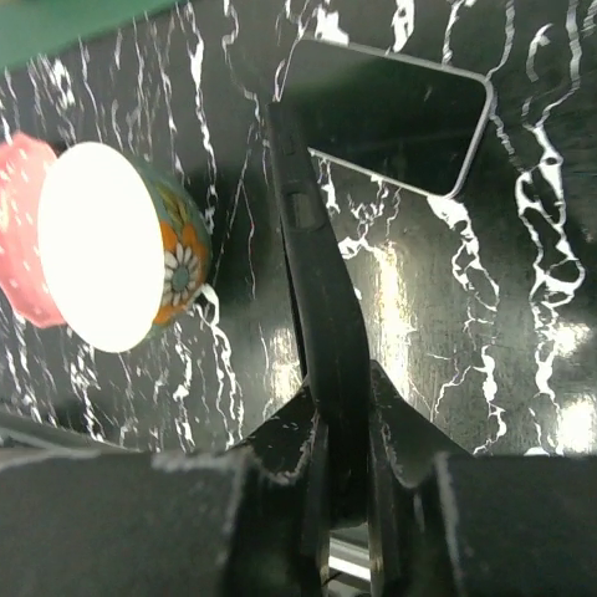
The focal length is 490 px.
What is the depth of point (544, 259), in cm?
27.8
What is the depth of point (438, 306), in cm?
31.5
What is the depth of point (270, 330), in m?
0.389
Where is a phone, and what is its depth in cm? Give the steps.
Position in the image: (401, 118)
Opposite edges: (362, 170), (400, 55)
Apparent size = sqrt((400 - 362)^2 + (170 - 55)^2) = 121 px
Physical size: about 7.3 cm
Distance from the camera = focal length * physical size / apparent size = 490 * 7.3 / 121 = 29.6 cm
